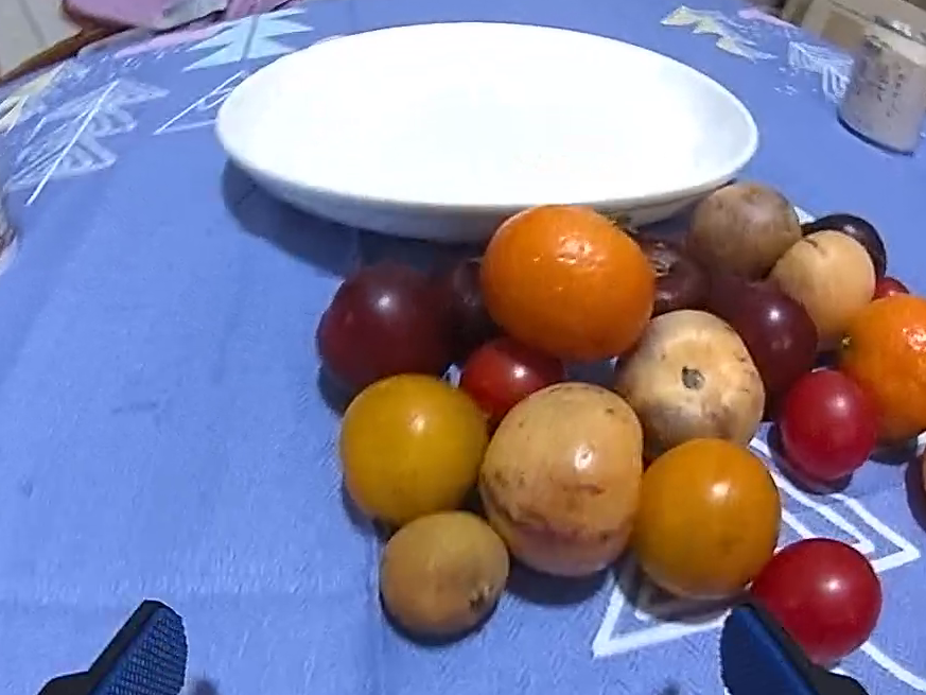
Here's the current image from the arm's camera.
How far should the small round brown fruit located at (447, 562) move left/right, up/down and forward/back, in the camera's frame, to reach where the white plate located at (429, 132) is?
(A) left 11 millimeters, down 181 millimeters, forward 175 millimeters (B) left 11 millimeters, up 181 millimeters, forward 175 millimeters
(B)
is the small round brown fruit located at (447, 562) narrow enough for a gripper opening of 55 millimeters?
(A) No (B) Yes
(B)
